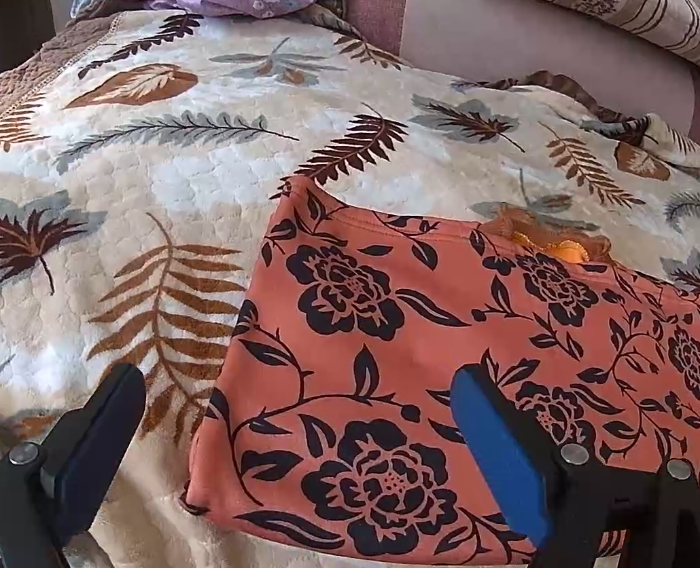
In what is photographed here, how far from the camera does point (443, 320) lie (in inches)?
10.36

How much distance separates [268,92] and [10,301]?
1.147ft

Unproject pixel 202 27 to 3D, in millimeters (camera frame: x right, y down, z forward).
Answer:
(-220, -399, 528)

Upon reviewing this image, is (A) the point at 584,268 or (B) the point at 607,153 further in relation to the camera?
(B) the point at 607,153

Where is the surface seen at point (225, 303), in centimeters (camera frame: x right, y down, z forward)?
(-8.1, 1.4, 26.5)

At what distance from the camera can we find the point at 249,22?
541 mm

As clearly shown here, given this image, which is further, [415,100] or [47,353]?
[415,100]

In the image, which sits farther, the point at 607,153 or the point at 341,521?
the point at 607,153

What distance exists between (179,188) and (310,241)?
0.450ft

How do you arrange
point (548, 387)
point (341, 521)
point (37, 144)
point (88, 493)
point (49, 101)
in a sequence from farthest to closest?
point (49, 101) > point (37, 144) > point (548, 387) > point (341, 521) > point (88, 493)

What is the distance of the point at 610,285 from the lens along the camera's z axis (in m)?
0.324

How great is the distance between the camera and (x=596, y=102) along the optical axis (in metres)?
0.552

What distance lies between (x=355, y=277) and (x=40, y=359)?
0.211 m

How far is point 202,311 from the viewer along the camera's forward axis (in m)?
0.256

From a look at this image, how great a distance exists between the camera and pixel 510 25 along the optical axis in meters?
0.558

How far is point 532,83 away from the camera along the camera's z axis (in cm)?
59.5

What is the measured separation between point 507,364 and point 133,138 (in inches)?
15.21

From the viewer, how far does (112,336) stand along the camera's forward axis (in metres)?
0.225

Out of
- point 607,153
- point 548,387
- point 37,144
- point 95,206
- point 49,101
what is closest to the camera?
point 548,387

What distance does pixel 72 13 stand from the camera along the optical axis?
1.834 ft

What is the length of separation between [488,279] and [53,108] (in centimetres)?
51.3

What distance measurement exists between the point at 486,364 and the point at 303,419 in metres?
0.117

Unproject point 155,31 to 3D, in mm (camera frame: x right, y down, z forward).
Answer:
(-298, -400, 517)
